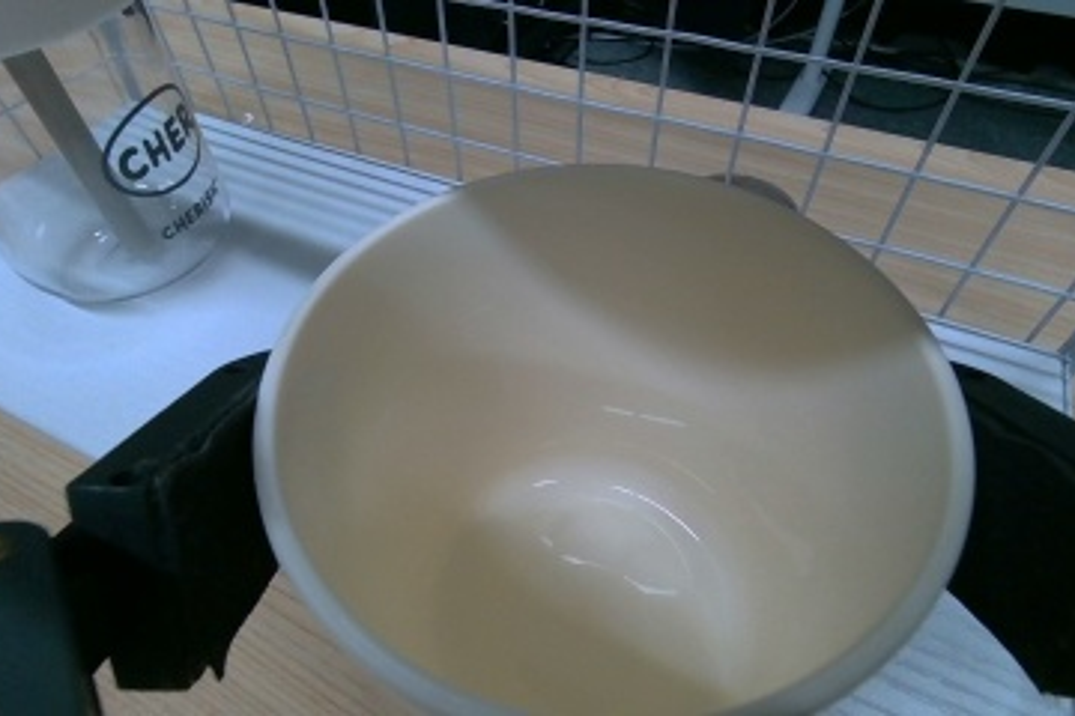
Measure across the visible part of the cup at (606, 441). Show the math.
Physical size: about 7.8 cm
Edge pixels: (255, 441), (971, 441)
Apparent size = 971 - 255 = 716 px
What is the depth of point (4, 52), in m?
0.15
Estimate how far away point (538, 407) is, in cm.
12.0
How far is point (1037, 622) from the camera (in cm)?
6.8
